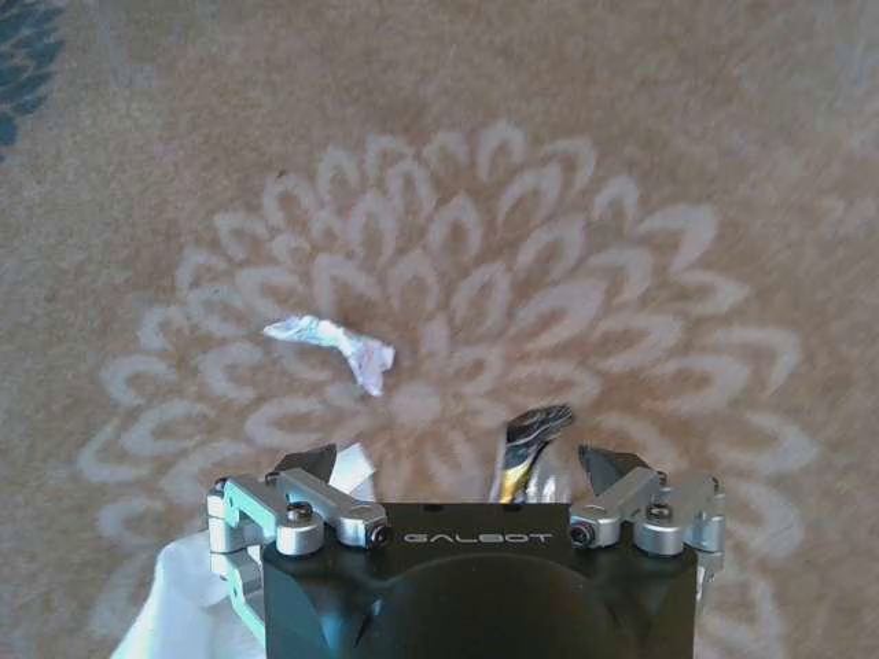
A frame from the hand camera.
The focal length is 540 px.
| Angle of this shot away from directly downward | 23 deg |
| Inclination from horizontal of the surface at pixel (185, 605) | 53 deg |
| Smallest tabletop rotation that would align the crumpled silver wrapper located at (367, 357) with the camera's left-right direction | 29 deg |
